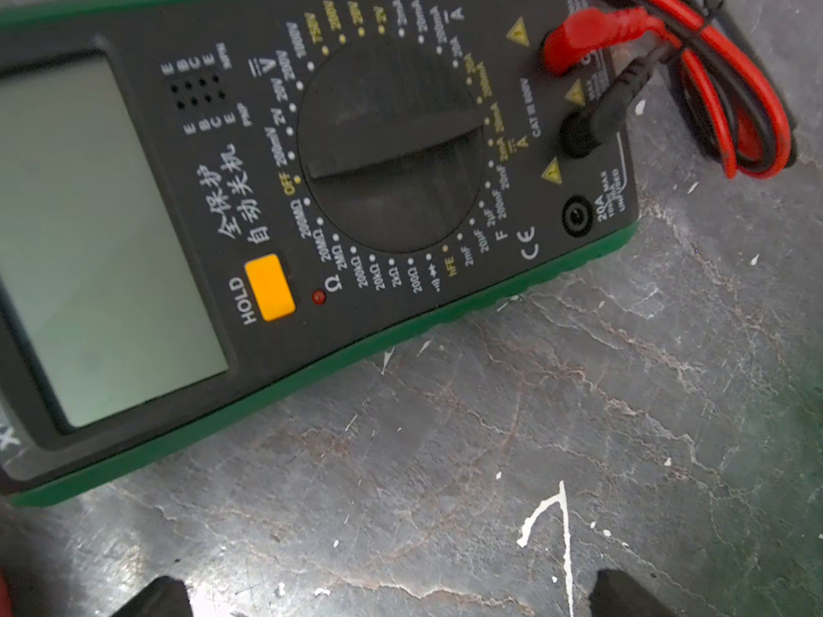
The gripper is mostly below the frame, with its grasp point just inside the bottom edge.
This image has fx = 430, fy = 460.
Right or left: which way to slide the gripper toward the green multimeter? left
